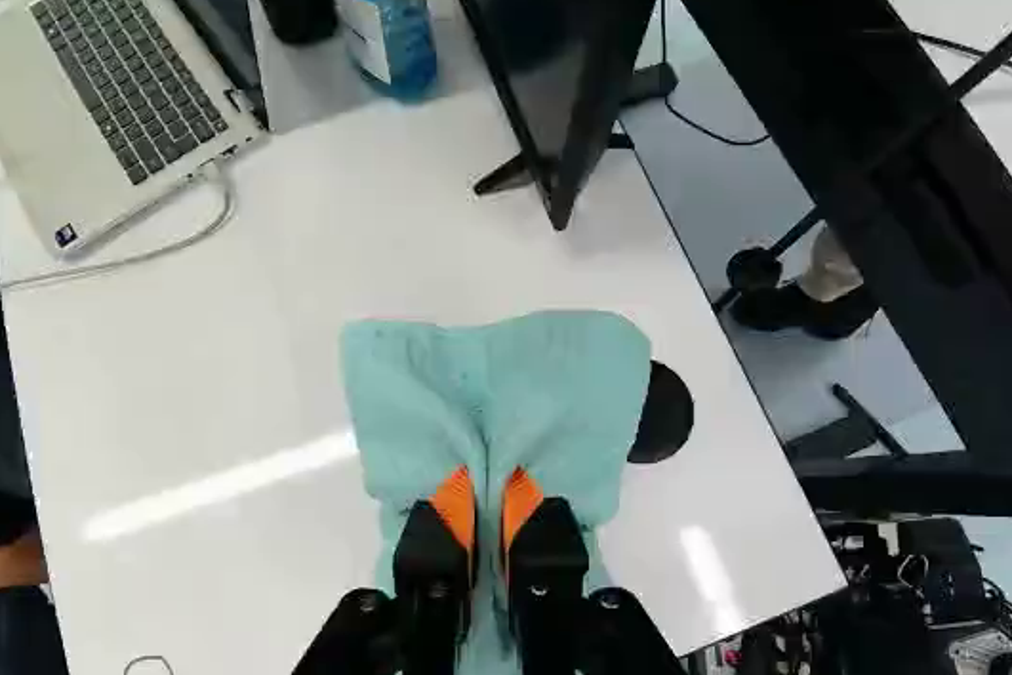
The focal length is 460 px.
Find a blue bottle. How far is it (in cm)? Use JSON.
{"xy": [389, 27], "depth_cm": 36.7}
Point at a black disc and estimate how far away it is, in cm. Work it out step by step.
Location: (666, 414)
Opposite edges: (654, 462), (676, 373)
Apparent size = sqrt((676 - 654)**2 + (462 - 373)**2) = 92 px
Actual size ~ 7.6 cm
Distance = focal length * actual size / apparent size = 460 * 7.6 / 92 = 38.0 cm
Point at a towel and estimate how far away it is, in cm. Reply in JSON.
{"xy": [574, 378], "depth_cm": 22.2}
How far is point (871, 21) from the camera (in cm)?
27.2
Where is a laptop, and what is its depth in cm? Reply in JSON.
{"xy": [115, 92], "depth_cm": 42.9}
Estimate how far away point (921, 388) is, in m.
1.163
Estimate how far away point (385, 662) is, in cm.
12.2
